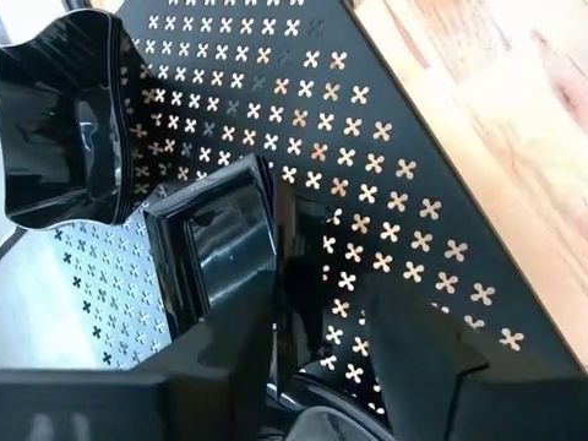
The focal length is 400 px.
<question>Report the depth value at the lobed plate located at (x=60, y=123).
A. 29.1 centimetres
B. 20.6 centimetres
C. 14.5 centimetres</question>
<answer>B</answer>
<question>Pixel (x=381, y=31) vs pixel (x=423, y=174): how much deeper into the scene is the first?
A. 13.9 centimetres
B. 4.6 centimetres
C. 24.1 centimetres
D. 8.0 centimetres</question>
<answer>A</answer>
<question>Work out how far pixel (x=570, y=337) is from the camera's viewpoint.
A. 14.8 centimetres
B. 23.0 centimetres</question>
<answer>B</answer>
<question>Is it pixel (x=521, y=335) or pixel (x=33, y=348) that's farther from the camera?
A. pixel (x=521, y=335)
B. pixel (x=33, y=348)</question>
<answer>B</answer>
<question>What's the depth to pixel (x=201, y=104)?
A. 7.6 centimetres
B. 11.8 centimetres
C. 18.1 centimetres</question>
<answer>C</answer>
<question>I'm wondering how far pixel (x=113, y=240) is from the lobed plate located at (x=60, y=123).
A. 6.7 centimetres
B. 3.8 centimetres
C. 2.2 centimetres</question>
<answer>A</answer>
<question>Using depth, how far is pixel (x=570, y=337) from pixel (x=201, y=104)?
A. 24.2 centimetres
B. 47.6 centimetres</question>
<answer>A</answer>
